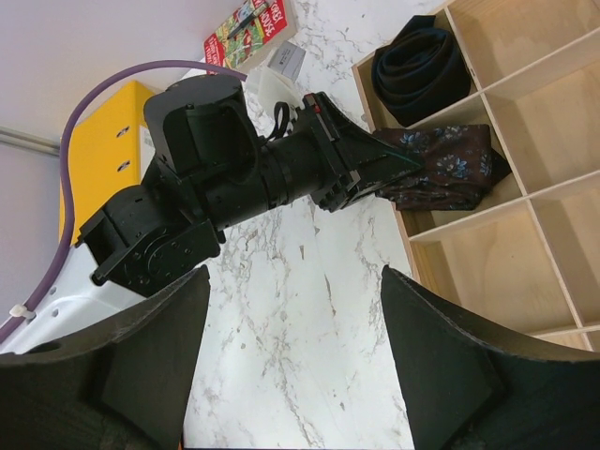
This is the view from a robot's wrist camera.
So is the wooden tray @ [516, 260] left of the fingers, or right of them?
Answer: Right, that's it.
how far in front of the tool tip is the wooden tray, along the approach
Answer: Roughly 4.5 inches.
